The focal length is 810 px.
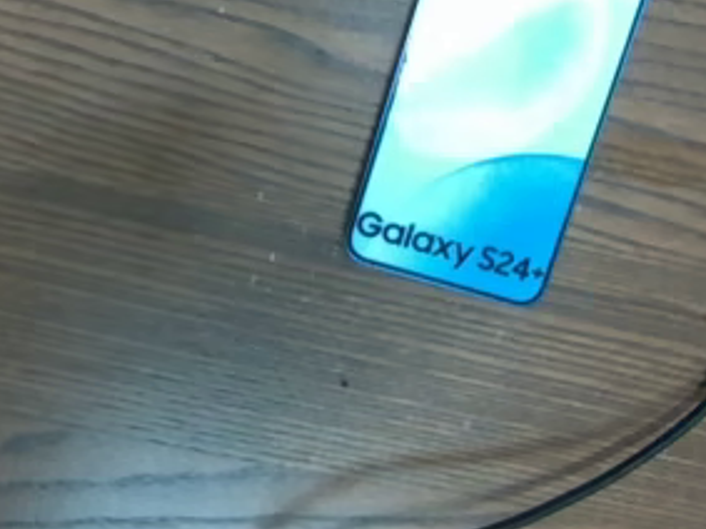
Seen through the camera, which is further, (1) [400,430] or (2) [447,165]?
(1) [400,430]

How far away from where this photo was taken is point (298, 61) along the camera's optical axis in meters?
0.276

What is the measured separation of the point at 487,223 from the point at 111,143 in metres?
0.134

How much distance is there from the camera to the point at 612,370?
0.313 meters

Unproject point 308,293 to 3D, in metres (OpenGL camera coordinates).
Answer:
(-0.016, -0.010, -0.297)

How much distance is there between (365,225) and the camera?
285 millimetres

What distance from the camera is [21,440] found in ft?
0.990

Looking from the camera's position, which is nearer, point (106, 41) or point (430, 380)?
point (106, 41)

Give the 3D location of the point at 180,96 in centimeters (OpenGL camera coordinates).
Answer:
(-5.9, 5.8, -27.6)

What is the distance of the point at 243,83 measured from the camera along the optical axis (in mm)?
276

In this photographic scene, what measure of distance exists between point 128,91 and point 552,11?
0.147 meters

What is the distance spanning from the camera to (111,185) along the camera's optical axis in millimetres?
282

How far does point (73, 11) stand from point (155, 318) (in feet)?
0.361

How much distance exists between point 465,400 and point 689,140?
0.416ft

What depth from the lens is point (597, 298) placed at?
1.002 feet

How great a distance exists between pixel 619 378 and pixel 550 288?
0.046 metres

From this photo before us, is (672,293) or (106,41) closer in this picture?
(106,41)

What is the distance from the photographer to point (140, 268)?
28.9cm

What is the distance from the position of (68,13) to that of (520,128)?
0.159 metres

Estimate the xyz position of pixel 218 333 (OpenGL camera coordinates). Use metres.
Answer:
(-0.049, -0.024, -0.298)

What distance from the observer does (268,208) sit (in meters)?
0.288
